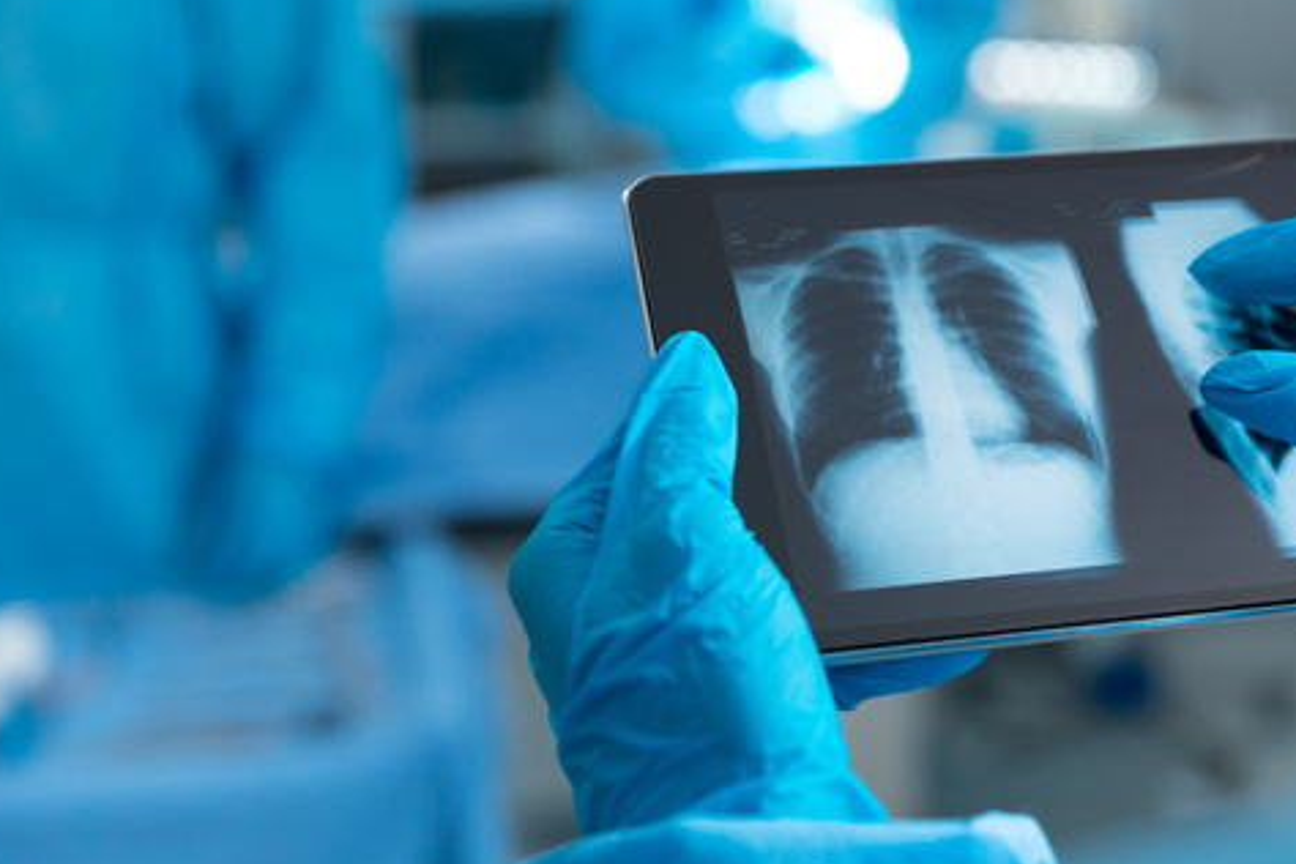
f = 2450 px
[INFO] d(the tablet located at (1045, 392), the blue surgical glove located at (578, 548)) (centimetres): 12.9
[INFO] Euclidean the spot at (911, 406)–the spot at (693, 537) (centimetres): 9.1
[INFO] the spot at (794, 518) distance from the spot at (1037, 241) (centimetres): 10.9
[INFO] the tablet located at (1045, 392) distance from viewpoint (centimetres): 63.6
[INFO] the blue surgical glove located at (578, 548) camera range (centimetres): 58.9
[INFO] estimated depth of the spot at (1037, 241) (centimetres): 65.7
